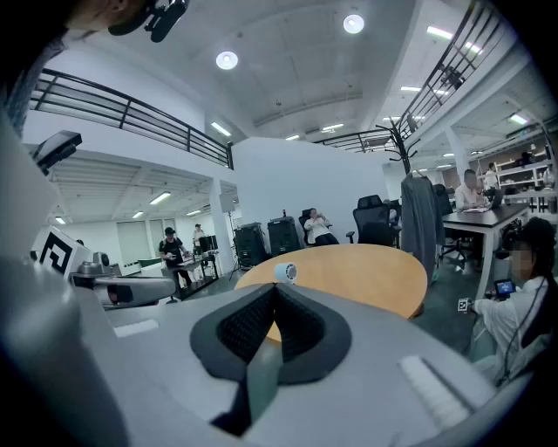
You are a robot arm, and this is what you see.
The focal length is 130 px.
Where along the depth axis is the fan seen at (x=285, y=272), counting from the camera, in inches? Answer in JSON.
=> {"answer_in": 12.8}
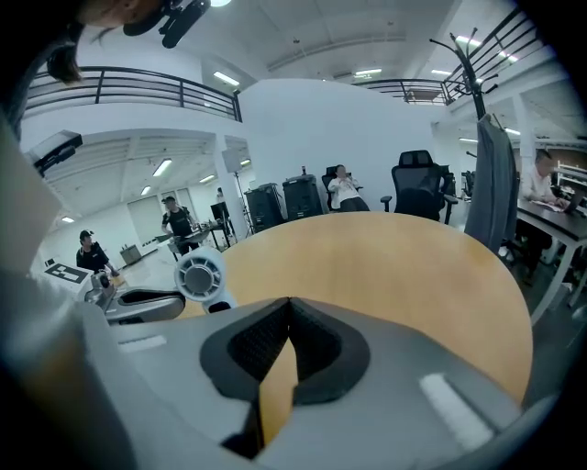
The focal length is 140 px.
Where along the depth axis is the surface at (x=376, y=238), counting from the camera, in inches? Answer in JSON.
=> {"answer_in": 15.3}
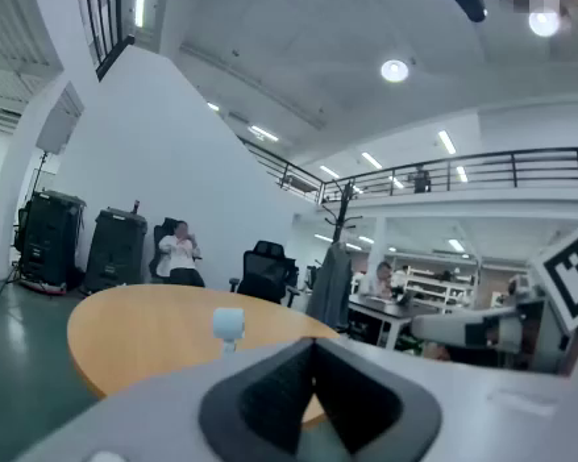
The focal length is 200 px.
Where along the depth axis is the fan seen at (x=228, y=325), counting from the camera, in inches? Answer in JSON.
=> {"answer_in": 11.6}
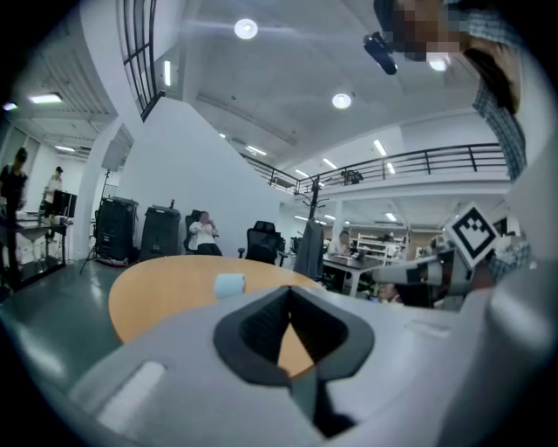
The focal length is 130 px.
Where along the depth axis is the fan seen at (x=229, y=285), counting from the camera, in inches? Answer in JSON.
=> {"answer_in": 8.2}
